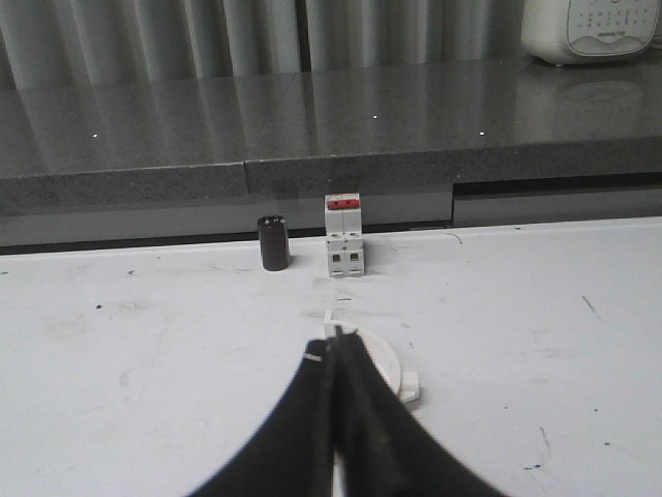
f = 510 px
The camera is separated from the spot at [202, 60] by 1143 millimetres.
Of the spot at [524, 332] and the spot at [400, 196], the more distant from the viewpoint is the spot at [400, 196].
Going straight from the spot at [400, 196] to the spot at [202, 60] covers 755 millimetres.
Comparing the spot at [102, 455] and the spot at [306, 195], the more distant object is the spot at [306, 195].
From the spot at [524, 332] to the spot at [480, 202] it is 205 millimetres.
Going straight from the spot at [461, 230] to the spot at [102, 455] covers 413 millimetres.
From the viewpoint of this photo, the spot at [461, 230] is 578 millimetres away.
